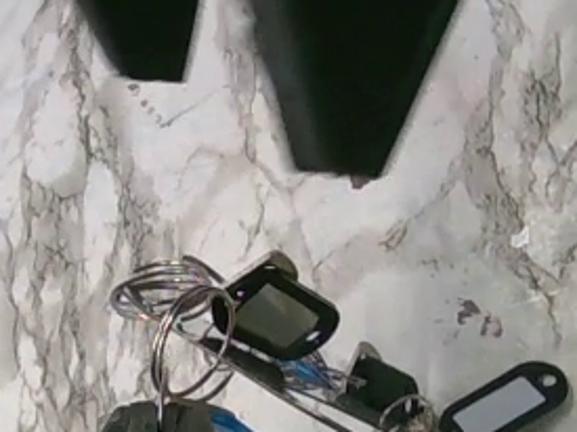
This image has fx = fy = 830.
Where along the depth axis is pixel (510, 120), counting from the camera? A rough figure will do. 35 cm
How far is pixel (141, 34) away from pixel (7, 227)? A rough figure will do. 36 cm
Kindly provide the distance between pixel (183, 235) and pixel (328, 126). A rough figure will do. 31 cm
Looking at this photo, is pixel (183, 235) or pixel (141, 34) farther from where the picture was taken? pixel (183, 235)
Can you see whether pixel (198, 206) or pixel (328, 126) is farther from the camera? pixel (198, 206)
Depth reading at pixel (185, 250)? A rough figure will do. 41 cm
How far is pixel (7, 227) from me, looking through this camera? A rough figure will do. 48 cm
